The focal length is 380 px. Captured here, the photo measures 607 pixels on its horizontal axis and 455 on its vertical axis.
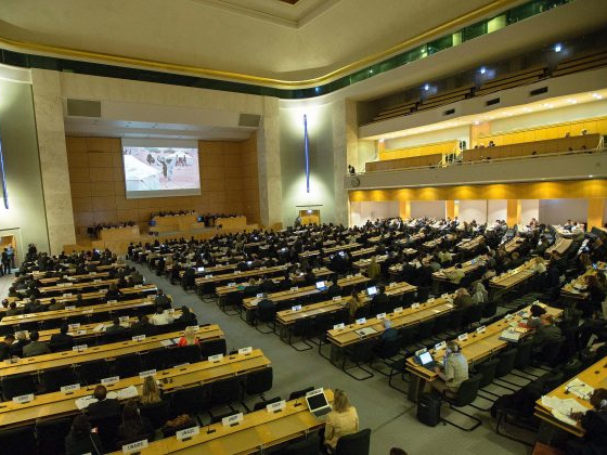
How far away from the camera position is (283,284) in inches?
449

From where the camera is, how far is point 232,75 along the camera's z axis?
27.2 m

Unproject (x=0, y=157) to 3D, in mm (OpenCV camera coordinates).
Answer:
(-15964, -3682, 19526)

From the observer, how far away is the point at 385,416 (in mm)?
5993

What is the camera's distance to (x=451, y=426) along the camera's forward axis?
5687mm

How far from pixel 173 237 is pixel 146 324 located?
1909 cm

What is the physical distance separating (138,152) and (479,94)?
76.5ft

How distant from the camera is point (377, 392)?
22.0 ft

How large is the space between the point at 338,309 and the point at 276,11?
19.6 m

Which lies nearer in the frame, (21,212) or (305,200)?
(21,212)

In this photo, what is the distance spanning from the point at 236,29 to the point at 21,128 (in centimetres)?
1333

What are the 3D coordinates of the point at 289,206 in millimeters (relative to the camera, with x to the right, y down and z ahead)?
(-1118, -1711, 30699)

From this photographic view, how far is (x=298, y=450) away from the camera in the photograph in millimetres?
4133

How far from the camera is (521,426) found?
18.2 ft

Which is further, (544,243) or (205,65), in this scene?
(205,65)

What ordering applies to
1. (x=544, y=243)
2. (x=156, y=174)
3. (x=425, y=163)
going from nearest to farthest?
(x=544, y=243) < (x=425, y=163) < (x=156, y=174)

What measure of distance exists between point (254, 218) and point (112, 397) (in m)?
27.0

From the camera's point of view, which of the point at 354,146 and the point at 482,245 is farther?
the point at 354,146

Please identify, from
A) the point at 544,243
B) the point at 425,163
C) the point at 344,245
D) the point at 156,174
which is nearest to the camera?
the point at 544,243

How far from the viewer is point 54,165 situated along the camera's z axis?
21.2 m

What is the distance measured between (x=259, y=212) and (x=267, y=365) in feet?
82.2

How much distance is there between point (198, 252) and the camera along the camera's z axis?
16.9 m

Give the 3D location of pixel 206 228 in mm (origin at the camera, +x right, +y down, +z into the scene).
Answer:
(-7616, 43, 29508)
